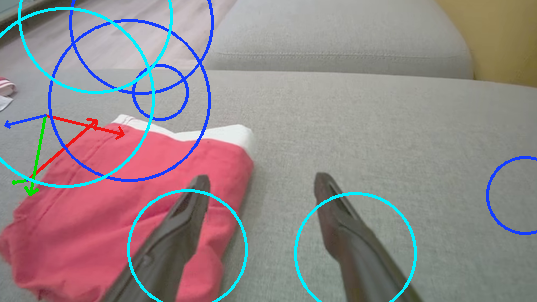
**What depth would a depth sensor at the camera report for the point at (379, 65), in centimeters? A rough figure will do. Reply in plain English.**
The point at (379, 65) has a depth from the camera of 50 cm.

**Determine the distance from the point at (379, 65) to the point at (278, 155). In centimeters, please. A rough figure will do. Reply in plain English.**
The point at (278, 155) lies at a distance from the point at (379, 65) of about 36 cm.

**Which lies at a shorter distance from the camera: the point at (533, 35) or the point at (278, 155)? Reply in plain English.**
Between the point at (533, 35) and the point at (278, 155), the one that comes first in depth is the point at (278, 155).

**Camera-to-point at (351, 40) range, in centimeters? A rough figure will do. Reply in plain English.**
From where the picture was taken, the point at (351, 40) is about 51 cm away.

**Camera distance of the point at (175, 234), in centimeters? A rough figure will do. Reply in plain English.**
The point at (175, 234) appears at a camera distance of 8 cm.

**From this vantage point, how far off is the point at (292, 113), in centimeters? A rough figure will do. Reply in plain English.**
The camera's distance to the point at (292, 113) comes out to 30 cm.

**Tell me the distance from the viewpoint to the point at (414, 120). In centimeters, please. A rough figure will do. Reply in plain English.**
As far as I can tell, the point at (414, 120) is 29 cm from the camera.

